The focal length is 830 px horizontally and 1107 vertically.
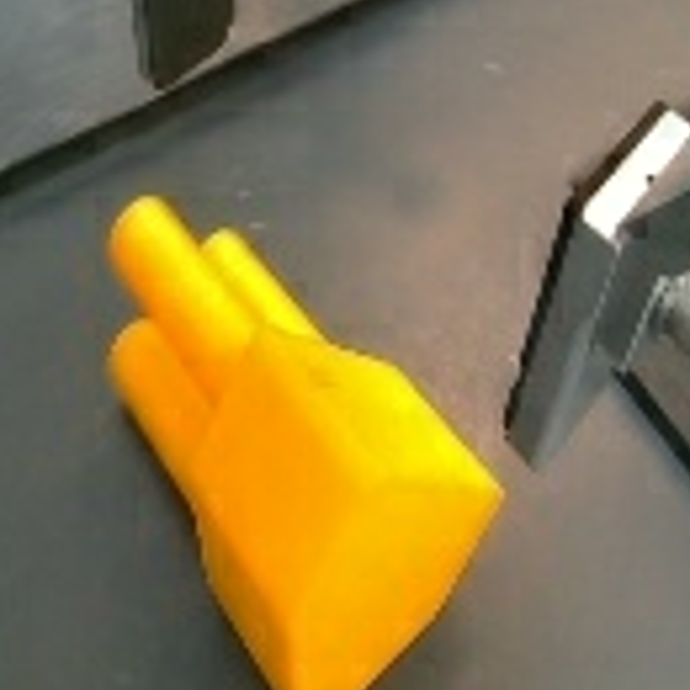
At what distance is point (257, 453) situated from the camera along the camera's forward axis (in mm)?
177

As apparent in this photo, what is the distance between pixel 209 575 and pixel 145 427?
43 mm

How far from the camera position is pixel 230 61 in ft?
1.028

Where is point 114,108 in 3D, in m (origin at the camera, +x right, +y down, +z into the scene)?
(-0.083, -0.064, 0.295)

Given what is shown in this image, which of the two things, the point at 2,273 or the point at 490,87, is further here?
the point at 490,87

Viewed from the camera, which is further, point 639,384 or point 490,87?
point 490,87

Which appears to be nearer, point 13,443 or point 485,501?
point 485,501

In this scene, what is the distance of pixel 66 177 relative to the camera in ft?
0.966

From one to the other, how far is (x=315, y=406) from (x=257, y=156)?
0.485 ft

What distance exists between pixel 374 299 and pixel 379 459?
0.368ft

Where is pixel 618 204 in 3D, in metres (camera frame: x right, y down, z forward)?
(0.033, -0.013, 0.102)

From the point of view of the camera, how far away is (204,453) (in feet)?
0.611

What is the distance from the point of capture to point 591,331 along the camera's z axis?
0.111m

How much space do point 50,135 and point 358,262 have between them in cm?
11.3

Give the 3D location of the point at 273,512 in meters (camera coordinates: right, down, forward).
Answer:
(-0.015, 0.026, 0.173)

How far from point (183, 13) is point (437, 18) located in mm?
214

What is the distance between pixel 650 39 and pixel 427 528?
22.6 cm

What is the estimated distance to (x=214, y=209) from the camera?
0.290 m

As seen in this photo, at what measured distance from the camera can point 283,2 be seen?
32.0 cm

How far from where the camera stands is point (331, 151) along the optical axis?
30.7cm

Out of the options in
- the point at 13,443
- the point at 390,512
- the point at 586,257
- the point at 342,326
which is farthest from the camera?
the point at 342,326

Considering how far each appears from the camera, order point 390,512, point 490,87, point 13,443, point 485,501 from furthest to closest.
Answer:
1. point 490,87
2. point 13,443
3. point 485,501
4. point 390,512

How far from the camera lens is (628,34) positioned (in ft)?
1.135
